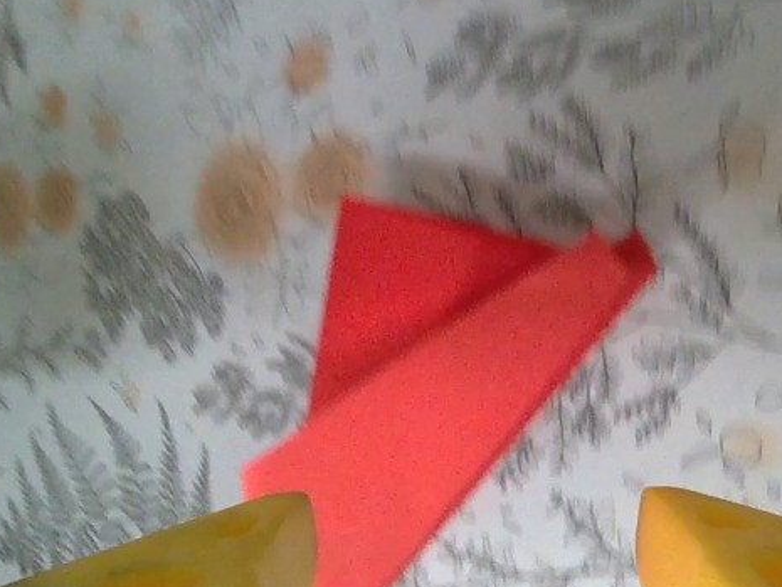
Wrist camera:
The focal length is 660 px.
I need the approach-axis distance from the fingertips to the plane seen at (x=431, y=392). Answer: 6.7 cm along the approach axis.
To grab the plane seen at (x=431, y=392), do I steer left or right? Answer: Left, as far as I can tell.
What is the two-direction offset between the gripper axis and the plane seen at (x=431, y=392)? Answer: It's 1.0 cm to the left and 2.4 cm down in the gripper's frame.
